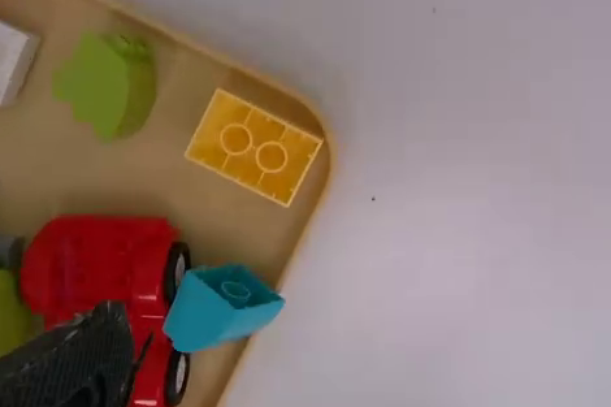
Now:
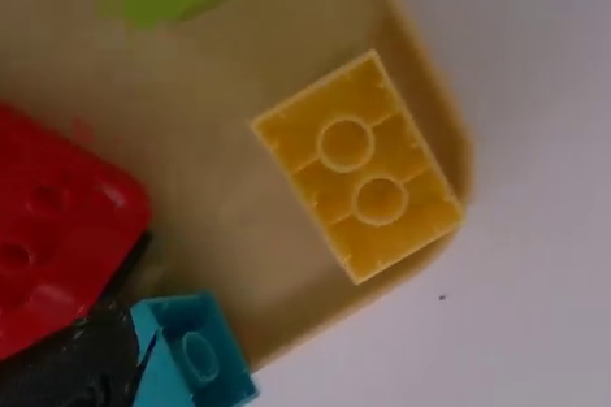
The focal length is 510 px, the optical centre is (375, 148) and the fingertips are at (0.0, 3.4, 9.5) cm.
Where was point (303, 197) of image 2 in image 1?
[234, 177]
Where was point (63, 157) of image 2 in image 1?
[118, 226]
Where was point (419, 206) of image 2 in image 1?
[293, 148]
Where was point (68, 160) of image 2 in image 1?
[121, 226]
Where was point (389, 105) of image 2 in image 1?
[245, 108]
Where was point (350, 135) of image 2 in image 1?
[237, 133]
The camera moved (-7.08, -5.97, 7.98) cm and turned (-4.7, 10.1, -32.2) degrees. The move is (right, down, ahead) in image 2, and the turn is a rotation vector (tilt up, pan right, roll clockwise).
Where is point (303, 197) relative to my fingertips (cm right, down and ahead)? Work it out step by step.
Same point in image 1: (234, 177)
Lens distortion: small
Without the rotation = (234, 177) rotated by (4.7, -10.1, 32.2) degrees = (154, 26)
Disparity in y = 26 - 197 = -171 px
Pixels from centre = 26 - 148 = -122 px
Depth = (focal length · move down - pixels from centre · move ahead) / disparity = (510 · (-5.97) - (-122) · 7.98) / (-171) = (-3044.7 - (-973.56)) / (-171) = -2071.14 / (-171) = 12.1 cm
Right of the camera = (x - centre x) · depth / focal length = (303 - 375) · 12.1 / 510 = -1.7 cm
Down from the camera = (y - centre y) · depth / focal length = (197 - 148) · 12.1 / 510 = 1.2 cm
From the fingertips = (right, down, depth) - fingertips = (-1.7, 1.2, 12.1) - (0.0, 3.4, 9.5) = (-1.7, -2.2, 2.6) cm
Would closing now pinch that exact spot? no
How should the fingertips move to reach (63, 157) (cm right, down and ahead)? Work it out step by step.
Same point in image 1: (118, 226)
Lens distortion: small
Without the rotation = (118, 226) rotated by (4.7, -10.1, 32.2) degrees = (6, -1)
Disparity in y = -1 - 157 = -158 px
Pixels from centre = -1 - 148 = -149 px
Depth = (focal length · move down - pixels from centre · move ahead) / disparity = (510 · (-5.97) - (-149) · 7.98) / (-158) = (-3044.7 - (-1189.02)) / (-158) = -1855.68 / (-158) = 11.7 cm
Right of the camera = (x - centre x) · depth / focal length = (63 - 375) · 11.7 / 510 = -7.2 cm
Down from the camera = (y - centre y) · depth / focal length = (157 - 148) · 11.7 / 510 = 0.2 cm
From the fingertips = (right, down, depth) - fingertips = (-7.2, 0.2, 11.7) - (0.0, 3.4, 9.5) = (-7.2, -3.2, 2.2) cm
Would closing now pinch that exact spot? no
